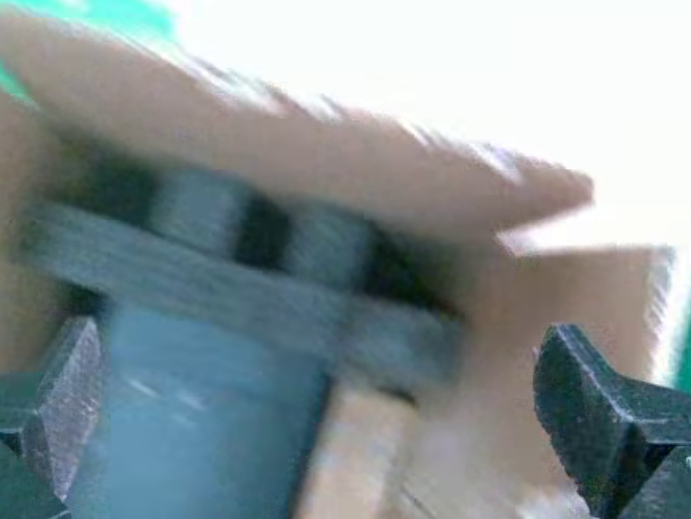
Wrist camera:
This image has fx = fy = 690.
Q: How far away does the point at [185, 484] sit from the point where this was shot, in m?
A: Approx. 0.463 m.
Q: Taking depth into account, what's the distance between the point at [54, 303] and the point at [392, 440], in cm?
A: Approx. 22.7 cm.
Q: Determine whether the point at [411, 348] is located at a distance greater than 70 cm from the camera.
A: No.
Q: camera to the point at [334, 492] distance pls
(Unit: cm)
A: Approx. 38.7 cm.
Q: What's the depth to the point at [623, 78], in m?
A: Approx. 0.463 m.
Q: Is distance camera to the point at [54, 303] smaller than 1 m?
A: Yes.
